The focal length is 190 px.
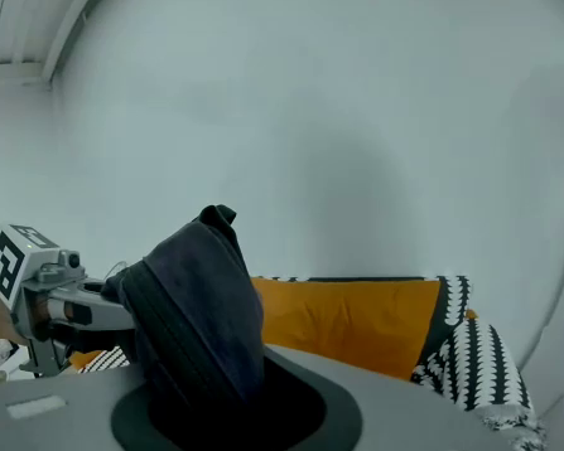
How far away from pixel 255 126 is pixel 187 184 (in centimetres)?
35.7

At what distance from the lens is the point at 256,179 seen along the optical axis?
0.636 m

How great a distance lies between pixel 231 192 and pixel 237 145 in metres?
0.164

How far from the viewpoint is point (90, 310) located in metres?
0.105

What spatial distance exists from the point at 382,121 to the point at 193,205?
2.309ft

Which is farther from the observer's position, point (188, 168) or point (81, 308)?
point (188, 168)

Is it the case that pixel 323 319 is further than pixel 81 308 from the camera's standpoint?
Yes

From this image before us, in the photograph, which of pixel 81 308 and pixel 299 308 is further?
pixel 299 308

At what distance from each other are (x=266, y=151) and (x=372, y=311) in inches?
21.89

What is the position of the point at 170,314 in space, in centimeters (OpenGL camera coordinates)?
(-4.3, -3.4, -6.1)

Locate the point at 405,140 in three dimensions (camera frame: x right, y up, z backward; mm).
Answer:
(334, 231, -473)

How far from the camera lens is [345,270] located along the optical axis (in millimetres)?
607

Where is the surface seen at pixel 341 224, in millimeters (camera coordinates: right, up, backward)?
(180, 4, -585)

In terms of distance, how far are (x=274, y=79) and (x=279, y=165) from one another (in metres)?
0.273

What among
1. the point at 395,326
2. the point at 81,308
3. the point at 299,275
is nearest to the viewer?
the point at 81,308

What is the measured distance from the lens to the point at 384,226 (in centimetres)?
54.5

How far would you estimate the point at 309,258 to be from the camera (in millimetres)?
636

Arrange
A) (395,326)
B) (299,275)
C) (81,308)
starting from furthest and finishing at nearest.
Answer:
(299,275) > (395,326) > (81,308)

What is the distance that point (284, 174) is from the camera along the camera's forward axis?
1.984ft

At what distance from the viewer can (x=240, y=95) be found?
0.579 m

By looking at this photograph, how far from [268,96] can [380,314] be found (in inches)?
27.59

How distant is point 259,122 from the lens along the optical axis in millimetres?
586

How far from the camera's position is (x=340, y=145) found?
21.00 inches
